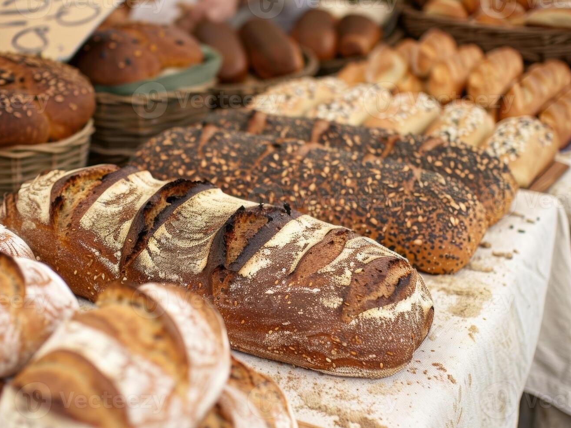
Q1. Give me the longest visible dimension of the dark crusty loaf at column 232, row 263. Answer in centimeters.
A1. Around 38.8 centimetres, longest side.

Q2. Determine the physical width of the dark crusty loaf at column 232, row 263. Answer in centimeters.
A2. Close to 12.5 centimetres.

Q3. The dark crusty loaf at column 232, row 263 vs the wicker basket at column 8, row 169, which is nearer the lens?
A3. The dark crusty loaf is the nearer one.

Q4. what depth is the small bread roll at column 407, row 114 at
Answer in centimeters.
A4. The camera is 112.6 centimetres from the small bread roll at column 407, row 114.

